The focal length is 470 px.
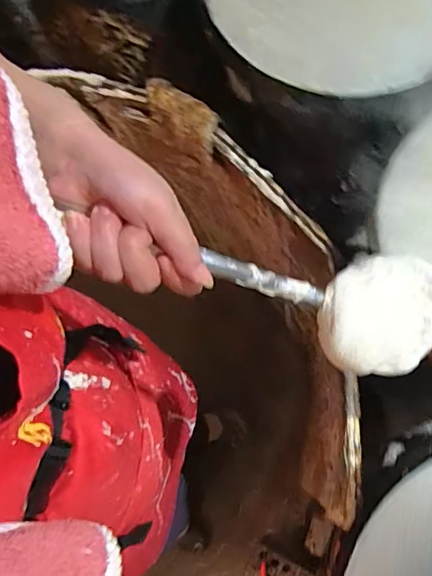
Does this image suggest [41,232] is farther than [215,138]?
No

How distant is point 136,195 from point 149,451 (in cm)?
34.1

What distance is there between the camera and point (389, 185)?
0.551m

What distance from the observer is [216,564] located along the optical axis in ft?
4.023

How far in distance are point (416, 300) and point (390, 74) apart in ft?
1.344

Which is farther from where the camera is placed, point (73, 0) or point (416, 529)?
point (73, 0)

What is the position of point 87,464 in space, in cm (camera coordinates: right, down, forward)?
(-10.1, 14.6, 38.9)

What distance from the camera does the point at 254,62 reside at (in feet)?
2.186

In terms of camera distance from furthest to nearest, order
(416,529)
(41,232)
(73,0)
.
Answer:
(73,0)
(416,529)
(41,232)

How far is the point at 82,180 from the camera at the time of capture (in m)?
0.309

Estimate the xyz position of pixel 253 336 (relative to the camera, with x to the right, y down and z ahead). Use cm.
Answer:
(11.0, 14.1, 129.6)

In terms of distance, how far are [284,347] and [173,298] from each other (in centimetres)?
32.4

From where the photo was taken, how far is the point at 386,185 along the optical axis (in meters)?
0.552

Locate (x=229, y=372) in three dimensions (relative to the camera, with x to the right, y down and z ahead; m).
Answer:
(0.045, 0.242, 1.297)

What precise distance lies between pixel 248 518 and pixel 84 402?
1.072m

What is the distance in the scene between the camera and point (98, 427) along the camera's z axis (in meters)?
0.407

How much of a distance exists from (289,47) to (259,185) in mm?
173

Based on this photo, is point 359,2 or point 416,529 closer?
point 416,529

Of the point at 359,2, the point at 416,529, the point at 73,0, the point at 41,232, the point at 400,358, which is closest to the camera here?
the point at 41,232

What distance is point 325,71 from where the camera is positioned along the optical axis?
650mm

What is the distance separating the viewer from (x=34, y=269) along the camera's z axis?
25.6 centimetres

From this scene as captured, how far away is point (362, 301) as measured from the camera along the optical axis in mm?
365

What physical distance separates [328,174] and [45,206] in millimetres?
668
